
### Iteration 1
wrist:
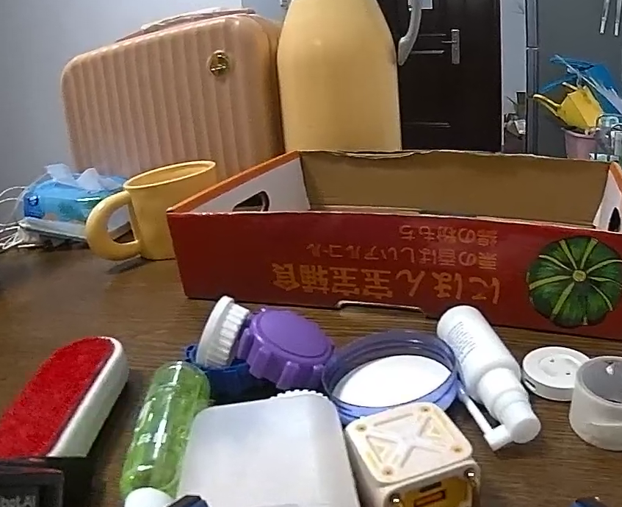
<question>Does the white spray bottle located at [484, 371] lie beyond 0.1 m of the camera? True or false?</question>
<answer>true</answer>
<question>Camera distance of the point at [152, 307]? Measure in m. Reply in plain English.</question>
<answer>Looking through the camera, the point at [152, 307] is about 0.42 m away.</answer>

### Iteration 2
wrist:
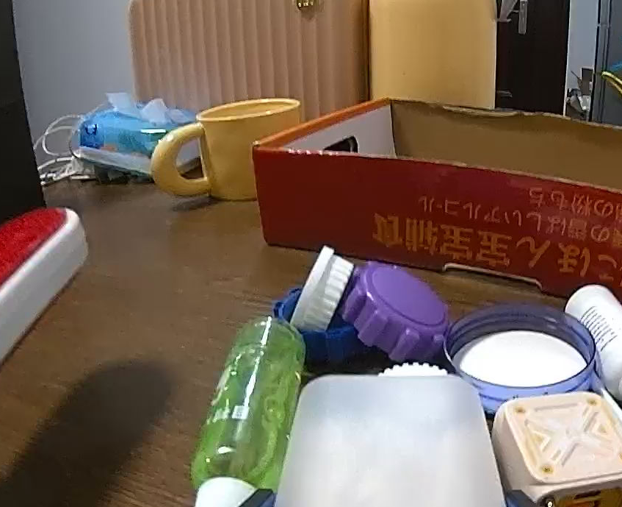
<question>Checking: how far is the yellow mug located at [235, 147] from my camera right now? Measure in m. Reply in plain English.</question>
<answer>The z-distance from the camera to the yellow mug located at [235, 147] is 0.47 m.</answer>
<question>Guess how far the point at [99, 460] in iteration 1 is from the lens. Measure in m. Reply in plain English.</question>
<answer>The point at [99, 460] in iteration 1 lies at roughly 0.25 m from the camera.</answer>
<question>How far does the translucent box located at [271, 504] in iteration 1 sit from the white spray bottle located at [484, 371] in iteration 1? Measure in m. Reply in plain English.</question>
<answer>Taking depth into account, the white spray bottle located at [484, 371] in iteration 1 and the translucent box located at [271, 504] in iteration 1 are 0.13 m apart.</answer>
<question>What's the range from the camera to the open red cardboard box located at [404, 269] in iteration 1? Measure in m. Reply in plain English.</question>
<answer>In camera coordinates, the open red cardboard box located at [404, 269] in iteration 1 has a depth of 0.34 m.</answer>
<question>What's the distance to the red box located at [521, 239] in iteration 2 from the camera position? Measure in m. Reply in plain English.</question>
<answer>The z-distance from the camera to the red box located at [521, 239] in iteration 2 is 0.29 m.</answer>
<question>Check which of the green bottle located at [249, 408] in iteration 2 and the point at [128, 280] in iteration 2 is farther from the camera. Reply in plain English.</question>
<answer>From the camera's viewpoint, the farther of the green bottle located at [249, 408] in iteration 2 and the point at [128, 280] in iteration 2 is the point at [128, 280] in iteration 2.</answer>
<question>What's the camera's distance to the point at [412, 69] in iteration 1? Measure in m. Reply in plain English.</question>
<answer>The z-distance from the camera to the point at [412, 69] in iteration 1 is 4.57 m.</answer>
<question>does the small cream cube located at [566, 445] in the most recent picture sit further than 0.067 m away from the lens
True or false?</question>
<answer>true</answer>
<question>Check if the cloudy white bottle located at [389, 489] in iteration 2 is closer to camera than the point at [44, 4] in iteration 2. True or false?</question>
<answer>true</answer>
